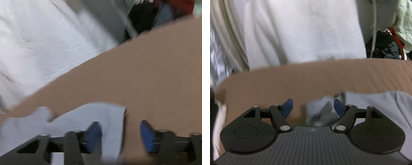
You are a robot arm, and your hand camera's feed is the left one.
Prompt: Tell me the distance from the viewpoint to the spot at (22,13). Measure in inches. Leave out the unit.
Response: 22

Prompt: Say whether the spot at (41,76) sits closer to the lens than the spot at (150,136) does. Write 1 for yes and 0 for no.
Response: 0

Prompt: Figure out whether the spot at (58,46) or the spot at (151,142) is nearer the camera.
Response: spot at (151,142)

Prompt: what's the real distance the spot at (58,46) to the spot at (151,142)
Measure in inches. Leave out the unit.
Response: 23

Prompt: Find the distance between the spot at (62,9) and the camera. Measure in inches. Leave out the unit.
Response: 21

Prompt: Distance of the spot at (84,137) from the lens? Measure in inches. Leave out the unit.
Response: 4

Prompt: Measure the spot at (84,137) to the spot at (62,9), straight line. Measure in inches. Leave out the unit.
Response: 22

